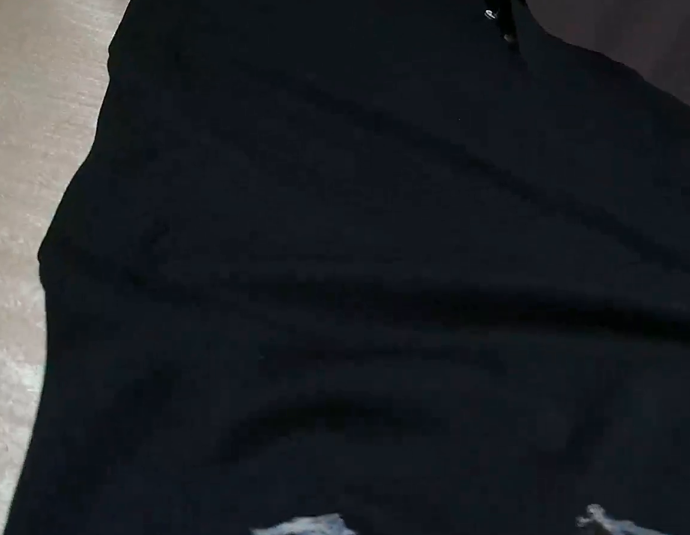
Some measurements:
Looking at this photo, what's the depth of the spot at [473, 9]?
Somewhere near 0.457 metres.
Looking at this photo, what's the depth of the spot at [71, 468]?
Somewhere near 0.111 metres.
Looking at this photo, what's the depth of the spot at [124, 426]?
Somewhere near 0.120 metres.
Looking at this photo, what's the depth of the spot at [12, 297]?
Somewhere near 0.139 metres.
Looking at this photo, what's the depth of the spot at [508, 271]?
Somewhere near 0.203 metres.
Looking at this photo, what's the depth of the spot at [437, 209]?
Somewhere near 0.219 metres.
